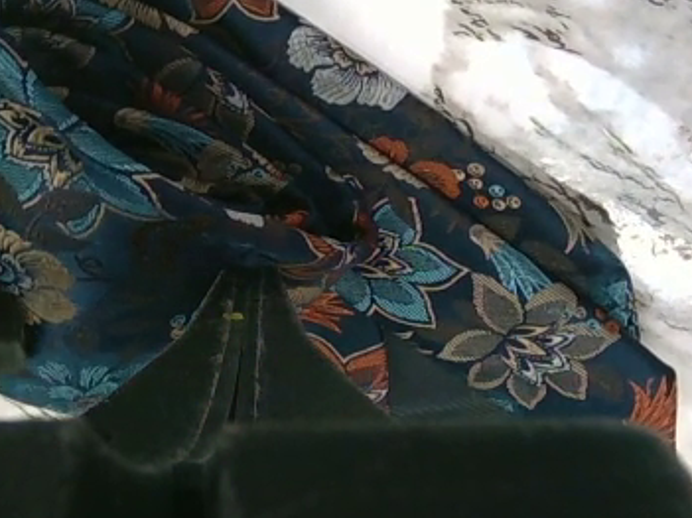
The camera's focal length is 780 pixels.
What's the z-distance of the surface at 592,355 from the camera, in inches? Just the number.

6.6

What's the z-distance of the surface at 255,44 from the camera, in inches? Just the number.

5.9

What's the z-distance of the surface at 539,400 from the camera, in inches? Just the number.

6.7

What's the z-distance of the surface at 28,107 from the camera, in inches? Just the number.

4.3

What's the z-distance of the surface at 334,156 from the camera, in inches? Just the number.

6.1

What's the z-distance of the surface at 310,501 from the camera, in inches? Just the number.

1.3

